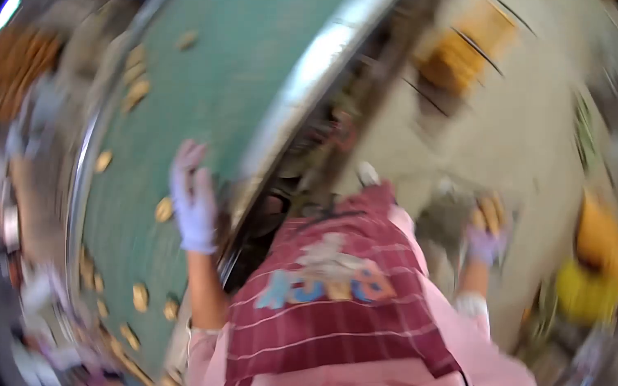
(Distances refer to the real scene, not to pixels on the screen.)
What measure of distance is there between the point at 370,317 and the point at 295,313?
6.8cm

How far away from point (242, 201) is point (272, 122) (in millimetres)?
147

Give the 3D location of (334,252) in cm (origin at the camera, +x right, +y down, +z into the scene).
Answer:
(3.1, 7.5, 31.2)

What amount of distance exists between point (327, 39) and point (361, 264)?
1.214ft

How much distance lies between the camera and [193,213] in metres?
0.329

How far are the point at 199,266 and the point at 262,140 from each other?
9.43 inches

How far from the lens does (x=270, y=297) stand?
0.814 feet

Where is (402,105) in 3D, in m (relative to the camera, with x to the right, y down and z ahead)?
(0.528, -0.511, 1.326)

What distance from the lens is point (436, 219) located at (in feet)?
3.428

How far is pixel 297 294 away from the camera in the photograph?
0.238m

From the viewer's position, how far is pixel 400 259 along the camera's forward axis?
267 mm

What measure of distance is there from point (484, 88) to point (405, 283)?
5.358ft

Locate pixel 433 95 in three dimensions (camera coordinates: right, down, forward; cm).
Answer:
(67.9, -55.2, 121.0)

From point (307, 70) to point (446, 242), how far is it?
84.4cm

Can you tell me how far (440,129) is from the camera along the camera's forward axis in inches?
50.71

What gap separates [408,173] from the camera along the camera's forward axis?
1.343 m

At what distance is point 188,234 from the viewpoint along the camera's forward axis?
33.7 centimetres

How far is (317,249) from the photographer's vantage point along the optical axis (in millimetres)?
342
